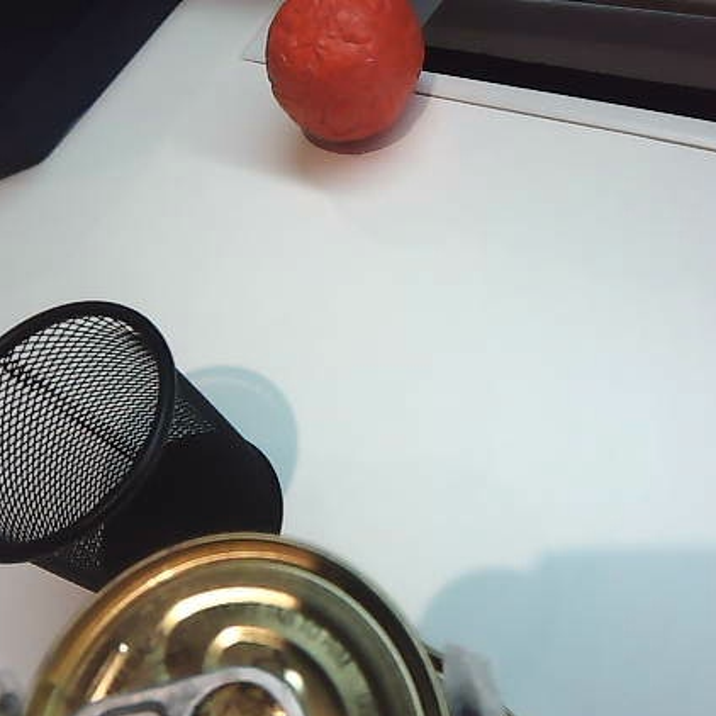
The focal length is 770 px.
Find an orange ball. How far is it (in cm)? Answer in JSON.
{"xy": [343, 58], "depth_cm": 34.1}
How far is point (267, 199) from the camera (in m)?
0.402
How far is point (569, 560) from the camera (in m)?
0.262
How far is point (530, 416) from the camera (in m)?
0.292
